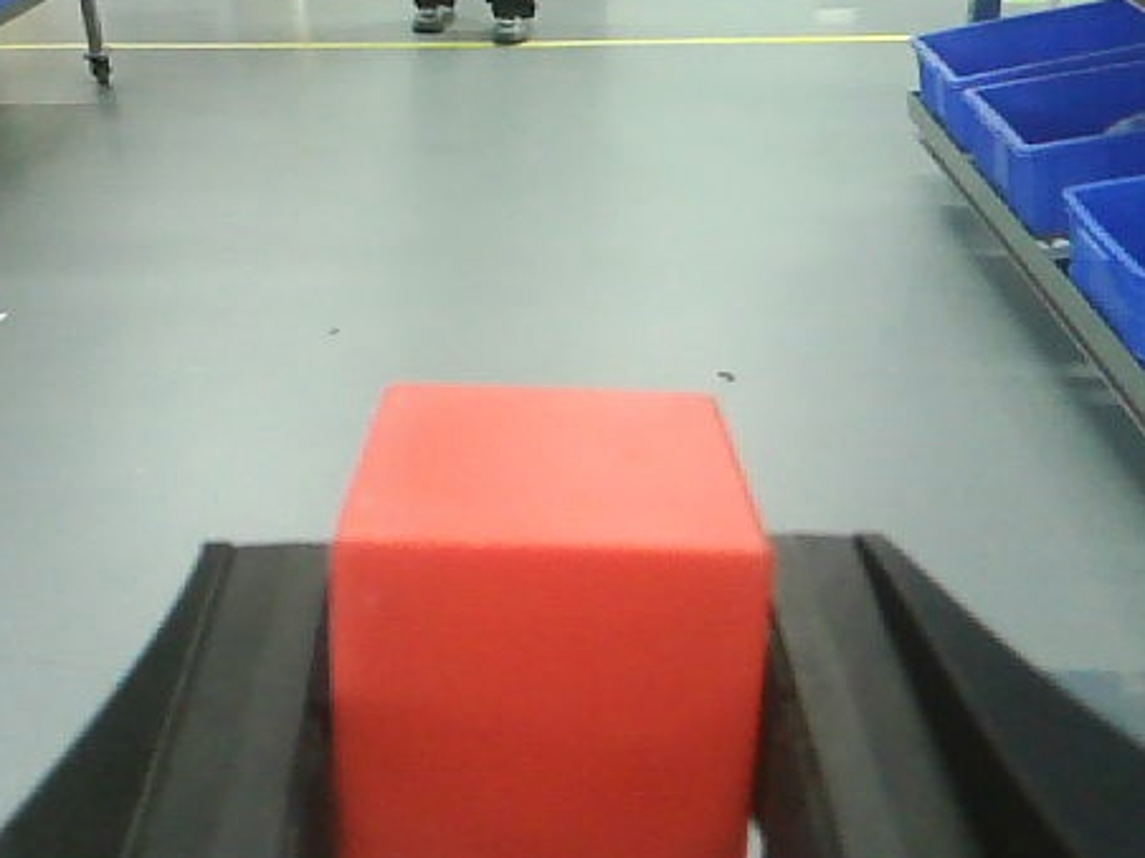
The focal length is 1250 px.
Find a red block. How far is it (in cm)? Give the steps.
Pixel: (550, 598)
Edge pixels: (332, 640), (763, 654)
Size in the image = √((763 - 332)² + (654 - 640)²) = 431 px
Actual size ≈ 3.3 cm
Distance from the camera = focal length · actual size / size in the image = 1250 · 3.3 / 431 = 9.6 cm
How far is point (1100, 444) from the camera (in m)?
1.843
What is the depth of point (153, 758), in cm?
8.4
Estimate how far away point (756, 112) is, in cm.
328.1
